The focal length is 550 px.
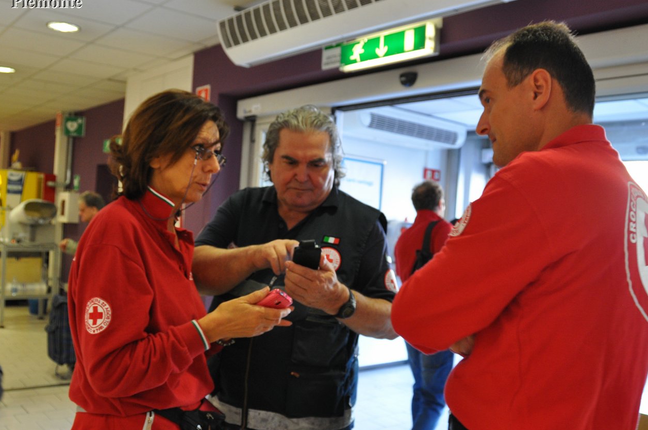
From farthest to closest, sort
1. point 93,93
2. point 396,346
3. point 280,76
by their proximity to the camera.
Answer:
point 93,93, point 396,346, point 280,76

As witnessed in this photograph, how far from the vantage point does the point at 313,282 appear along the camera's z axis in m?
1.39

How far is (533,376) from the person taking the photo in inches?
39.8

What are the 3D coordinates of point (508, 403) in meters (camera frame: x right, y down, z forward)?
(0.35, 0.36, 1.03)

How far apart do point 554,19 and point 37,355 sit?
5.67 metres

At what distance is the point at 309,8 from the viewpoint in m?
3.57

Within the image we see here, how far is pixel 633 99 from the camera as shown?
2825 millimetres

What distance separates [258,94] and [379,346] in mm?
3041

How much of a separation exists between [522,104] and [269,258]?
77 cm

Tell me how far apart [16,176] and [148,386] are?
30.8ft

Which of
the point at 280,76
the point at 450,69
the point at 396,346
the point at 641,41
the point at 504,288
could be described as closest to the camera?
the point at 504,288

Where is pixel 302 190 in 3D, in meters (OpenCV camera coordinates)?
(-0.07, -0.08, 1.72)

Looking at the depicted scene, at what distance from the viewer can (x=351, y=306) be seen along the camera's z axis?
1497 millimetres

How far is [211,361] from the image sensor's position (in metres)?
1.69

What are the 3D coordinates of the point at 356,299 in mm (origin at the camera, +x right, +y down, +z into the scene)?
(93, 240, 1543)

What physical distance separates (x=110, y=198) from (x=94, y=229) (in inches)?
11.5

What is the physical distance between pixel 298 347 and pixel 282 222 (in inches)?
17.0

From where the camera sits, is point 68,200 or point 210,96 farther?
point 68,200

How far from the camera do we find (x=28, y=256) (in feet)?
25.1

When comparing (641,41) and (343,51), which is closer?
(641,41)

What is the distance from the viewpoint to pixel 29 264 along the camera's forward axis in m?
7.65

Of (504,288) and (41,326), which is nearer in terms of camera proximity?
(504,288)

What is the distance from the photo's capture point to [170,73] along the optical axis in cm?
596
